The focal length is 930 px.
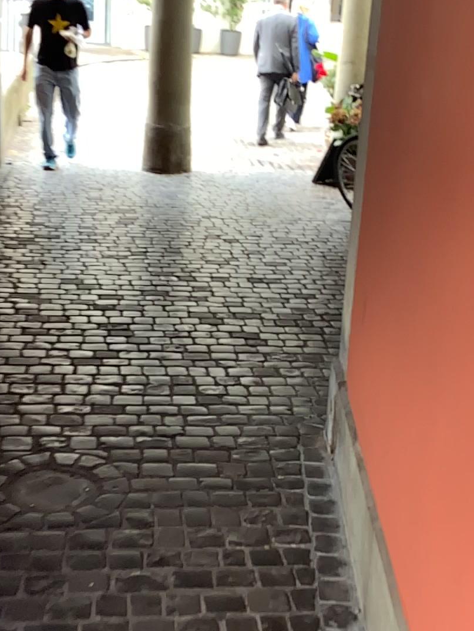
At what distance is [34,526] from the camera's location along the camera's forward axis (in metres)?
2.51

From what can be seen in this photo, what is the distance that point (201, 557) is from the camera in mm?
2433

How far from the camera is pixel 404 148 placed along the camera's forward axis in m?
2.04

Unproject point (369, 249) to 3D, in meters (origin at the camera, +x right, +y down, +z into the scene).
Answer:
(0.31, -0.16, 2.22)

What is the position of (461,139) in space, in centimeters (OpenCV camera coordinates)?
(38, -29, 155)

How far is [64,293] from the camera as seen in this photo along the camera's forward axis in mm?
4577

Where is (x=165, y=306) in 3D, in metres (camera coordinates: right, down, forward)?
(-0.34, -0.04, 4.48)

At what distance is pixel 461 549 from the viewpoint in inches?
55.9

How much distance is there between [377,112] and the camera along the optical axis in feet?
7.10

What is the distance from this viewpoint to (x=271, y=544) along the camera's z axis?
8.25 ft

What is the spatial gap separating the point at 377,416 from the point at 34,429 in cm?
138

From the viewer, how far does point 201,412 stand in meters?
3.31

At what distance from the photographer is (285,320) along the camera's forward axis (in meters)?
4.39
